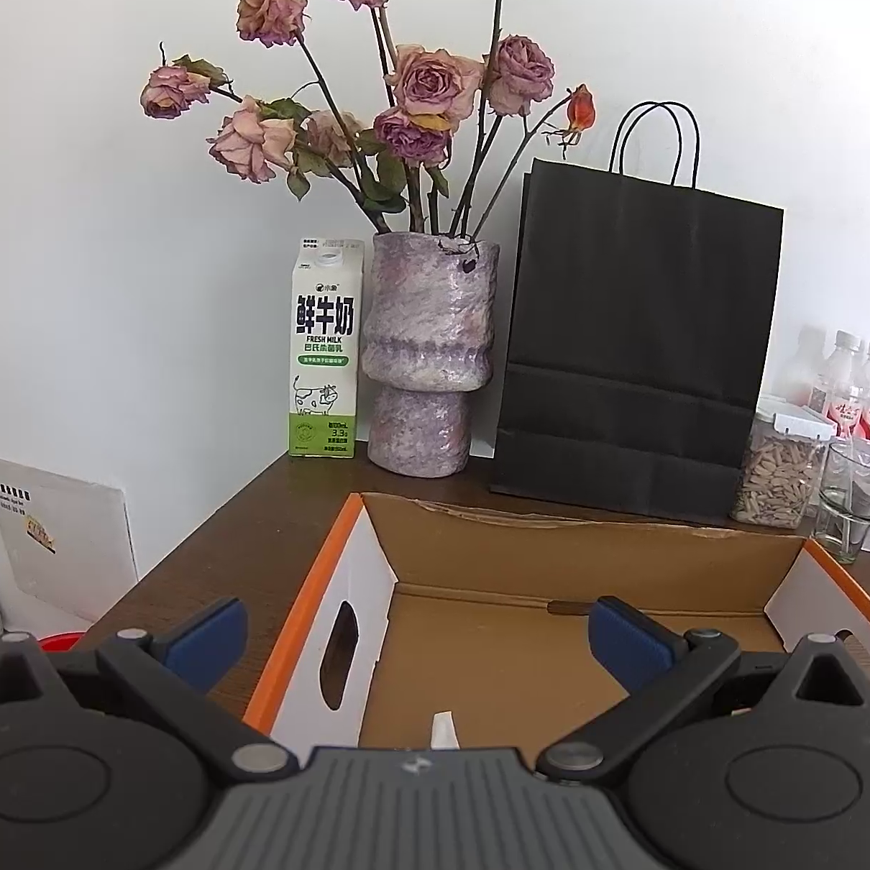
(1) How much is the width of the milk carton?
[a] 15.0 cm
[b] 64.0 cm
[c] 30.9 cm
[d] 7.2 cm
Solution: [d] 7.2 cm
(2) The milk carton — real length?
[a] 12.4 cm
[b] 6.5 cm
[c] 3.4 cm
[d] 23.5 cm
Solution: [d] 23.5 cm
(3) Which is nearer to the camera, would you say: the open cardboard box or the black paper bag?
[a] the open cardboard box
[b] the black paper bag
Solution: [a] the open cardboard box
